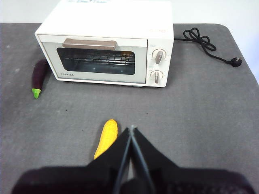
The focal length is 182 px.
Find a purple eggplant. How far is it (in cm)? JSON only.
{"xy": [38, 77], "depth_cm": 61.0}
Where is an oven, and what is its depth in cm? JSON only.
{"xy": [100, 36], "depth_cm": 46.2}
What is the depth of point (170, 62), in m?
0.702
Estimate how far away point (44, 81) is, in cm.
63.8
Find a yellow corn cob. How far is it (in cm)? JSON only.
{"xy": [106, 138], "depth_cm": 45.0}
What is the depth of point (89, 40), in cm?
47.0
